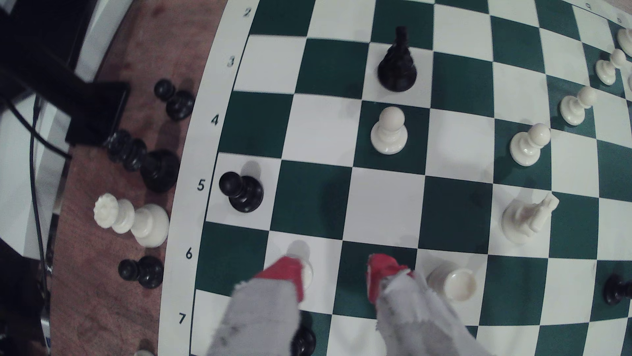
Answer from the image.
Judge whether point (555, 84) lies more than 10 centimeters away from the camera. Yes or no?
Yes
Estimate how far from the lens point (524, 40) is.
It's about 21.5 centimeters away.
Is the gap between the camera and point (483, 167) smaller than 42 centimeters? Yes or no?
Yes
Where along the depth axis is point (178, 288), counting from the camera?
Maybe 20.0 centimeters.
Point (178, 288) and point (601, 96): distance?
Roughly 28.4 centimeters.
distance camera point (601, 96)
20.2 centimeters from the camera.
